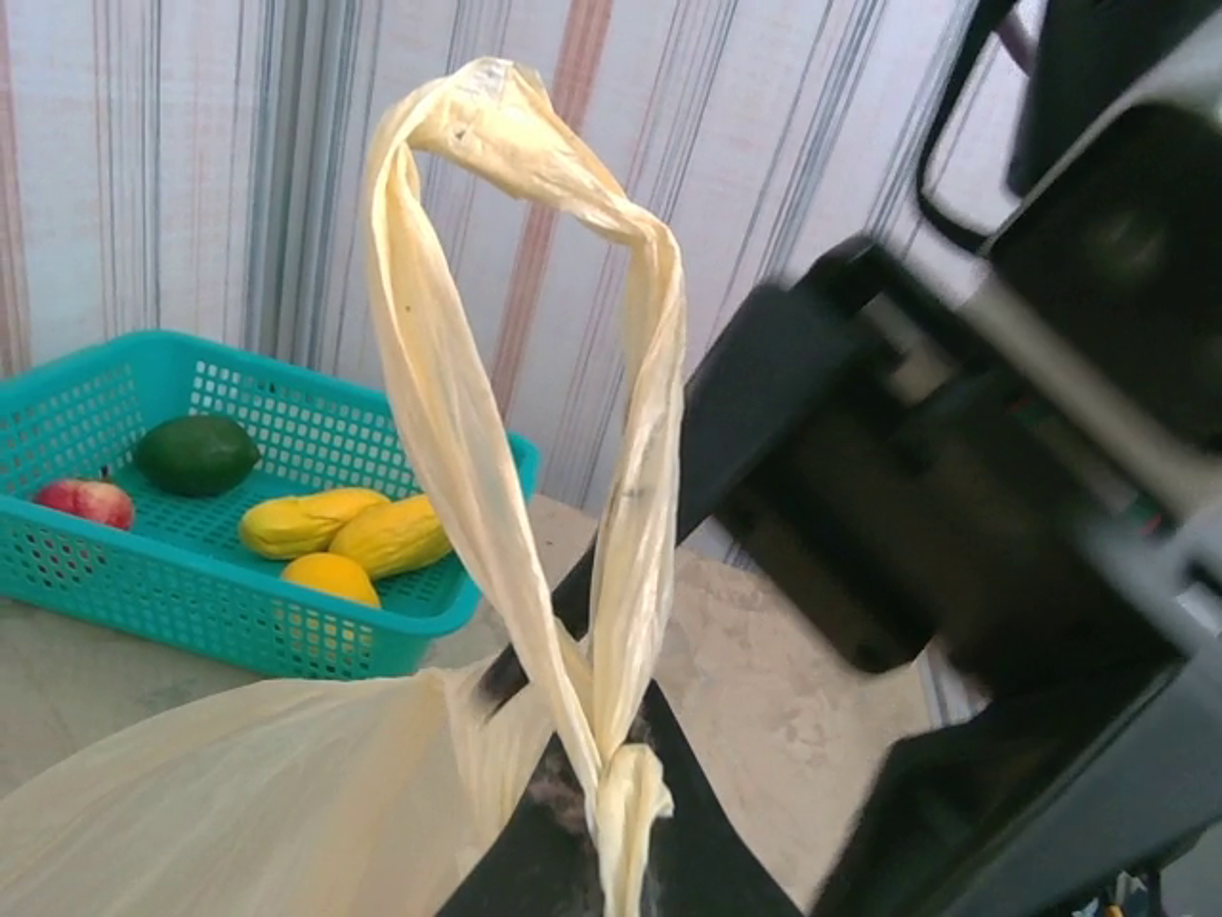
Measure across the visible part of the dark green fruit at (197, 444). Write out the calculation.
Actual size ~ 6.4 cm
Endpoints: (197, 415), (197, 495)
Apparent size = 495 - 415 = 80 px
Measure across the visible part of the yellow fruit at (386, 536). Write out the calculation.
Actual size ~ 5.2 cm
Endpoints: (379, 507), (396, 572)
Apparent size = sqrt((396 - 379)**2 + (572 - 507)**2) = 67 px
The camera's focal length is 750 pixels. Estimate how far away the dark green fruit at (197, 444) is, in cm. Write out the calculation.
Distance = focal length * actual size / apparent size = 750 * 6.4 / 80 = 60.0 cm
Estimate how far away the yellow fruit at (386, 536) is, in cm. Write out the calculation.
Distance = focal length * actual size / apparent size = 750 * 5.2 / 67 = 58.2 cm
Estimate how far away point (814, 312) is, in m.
0.128
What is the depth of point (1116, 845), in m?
0.100
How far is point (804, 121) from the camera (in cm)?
63.8
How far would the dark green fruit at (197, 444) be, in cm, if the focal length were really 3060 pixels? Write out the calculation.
Distance = focal length * actual size / apparent size = 3060 * 6.4 / 80 = 244.8 cm
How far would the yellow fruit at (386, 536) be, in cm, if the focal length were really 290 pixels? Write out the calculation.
Distance = focal length * actual size / apparent size = 290 * 5.2 / 67 = 22.5 cm
